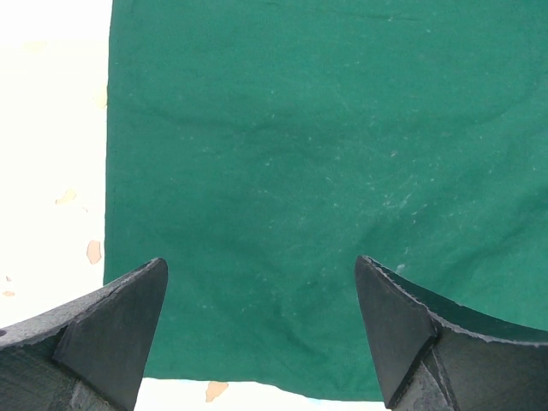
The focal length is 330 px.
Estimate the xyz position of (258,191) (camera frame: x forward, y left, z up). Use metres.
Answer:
(0.252, 0.016, 0.013)

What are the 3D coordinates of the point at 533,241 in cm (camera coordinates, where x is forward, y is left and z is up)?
(25.4, -19.6, -2.5)

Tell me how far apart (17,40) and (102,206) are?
0.136 meters

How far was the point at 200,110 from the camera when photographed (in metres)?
0.245

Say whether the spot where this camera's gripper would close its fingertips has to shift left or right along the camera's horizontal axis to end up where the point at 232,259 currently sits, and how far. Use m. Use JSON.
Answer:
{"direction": "left", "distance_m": 0.028}

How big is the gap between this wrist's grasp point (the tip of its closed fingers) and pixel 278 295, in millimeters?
116

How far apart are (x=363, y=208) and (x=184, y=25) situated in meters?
0.188

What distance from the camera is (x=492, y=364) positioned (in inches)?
2.23

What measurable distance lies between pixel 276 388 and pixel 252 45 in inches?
10.46

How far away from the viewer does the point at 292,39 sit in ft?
0.793

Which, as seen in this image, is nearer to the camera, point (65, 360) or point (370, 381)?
point (65, 360)

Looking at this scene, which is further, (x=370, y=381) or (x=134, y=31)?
(x=370, y=381)

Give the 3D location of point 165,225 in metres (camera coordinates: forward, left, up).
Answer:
(0.253, 0.087, -0.013)

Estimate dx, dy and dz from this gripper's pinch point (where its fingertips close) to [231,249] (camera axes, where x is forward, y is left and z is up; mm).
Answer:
(106, 28, -7)

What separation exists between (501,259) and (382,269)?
186 millimetres

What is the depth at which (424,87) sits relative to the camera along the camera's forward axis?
244 millimetres

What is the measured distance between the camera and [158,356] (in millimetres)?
261

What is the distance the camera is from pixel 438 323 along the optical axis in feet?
0.254

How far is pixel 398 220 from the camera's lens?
251 mm

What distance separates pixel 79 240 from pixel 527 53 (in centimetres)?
36.6

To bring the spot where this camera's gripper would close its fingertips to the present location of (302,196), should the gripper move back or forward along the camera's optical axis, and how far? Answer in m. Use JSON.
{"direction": "forward", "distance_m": 0.104}

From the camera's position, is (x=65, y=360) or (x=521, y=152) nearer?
(x=65, y=360)

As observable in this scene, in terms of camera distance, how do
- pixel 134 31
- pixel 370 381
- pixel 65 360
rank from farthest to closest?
pixel 370 381
pixel 134 31
pixel 65 360

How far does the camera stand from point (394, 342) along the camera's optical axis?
0.102m

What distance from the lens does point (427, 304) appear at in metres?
0.091

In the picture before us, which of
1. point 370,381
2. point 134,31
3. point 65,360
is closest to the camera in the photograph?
point 65,360

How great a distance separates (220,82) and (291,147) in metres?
0.070
